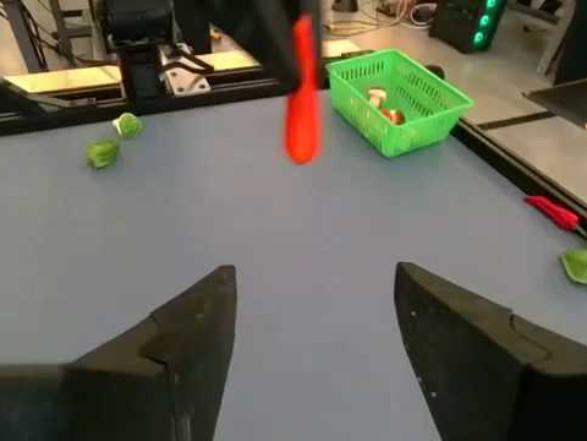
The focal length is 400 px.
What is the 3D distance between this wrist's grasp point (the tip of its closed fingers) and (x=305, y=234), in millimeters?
261

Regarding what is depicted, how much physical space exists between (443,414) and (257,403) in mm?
195

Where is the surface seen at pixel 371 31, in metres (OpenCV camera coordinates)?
(0.682, -1.672, 3.535)

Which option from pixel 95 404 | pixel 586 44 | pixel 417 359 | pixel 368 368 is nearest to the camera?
pixel 95 404

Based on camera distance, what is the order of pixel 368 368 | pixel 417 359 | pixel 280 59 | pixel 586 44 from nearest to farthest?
pixel 417 359, pixel 280 59, pixel 368 368, pixel 586 44

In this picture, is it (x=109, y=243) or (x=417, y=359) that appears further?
(x=109, y=243)

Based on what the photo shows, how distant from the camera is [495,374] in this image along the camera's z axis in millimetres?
67

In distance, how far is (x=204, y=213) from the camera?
38.3 cm

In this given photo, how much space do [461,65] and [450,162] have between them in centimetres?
289.5

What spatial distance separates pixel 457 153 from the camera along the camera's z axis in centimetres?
49.0

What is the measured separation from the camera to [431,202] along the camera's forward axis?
41.6 centimetres

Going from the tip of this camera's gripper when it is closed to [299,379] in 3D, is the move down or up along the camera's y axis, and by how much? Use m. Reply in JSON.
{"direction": "down", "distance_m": 0.088}

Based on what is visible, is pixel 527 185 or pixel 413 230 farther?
pixel 527 185

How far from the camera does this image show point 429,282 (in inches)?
3.72

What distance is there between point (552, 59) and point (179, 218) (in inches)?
128.00

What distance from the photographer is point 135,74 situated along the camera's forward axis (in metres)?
0.490

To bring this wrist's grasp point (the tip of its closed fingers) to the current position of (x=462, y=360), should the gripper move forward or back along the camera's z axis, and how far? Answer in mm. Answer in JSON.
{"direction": "back", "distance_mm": 34}

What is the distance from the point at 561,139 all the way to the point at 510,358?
2583 millimetres

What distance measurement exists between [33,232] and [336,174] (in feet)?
1.009

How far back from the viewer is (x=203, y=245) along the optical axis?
1.156ft

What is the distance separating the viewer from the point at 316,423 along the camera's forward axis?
247 mm

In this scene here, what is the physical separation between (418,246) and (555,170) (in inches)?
77.51

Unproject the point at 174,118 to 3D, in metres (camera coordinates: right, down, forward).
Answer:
(-0.159, -0.136, 0.521)

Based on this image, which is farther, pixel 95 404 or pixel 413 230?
pixel 413 230

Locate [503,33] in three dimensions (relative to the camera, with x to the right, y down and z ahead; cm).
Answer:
(180.7, -161.2, 350.1)

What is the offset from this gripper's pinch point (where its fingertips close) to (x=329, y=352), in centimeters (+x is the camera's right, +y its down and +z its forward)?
(2.1, 7.5, 17.4)

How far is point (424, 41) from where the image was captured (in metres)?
3.352
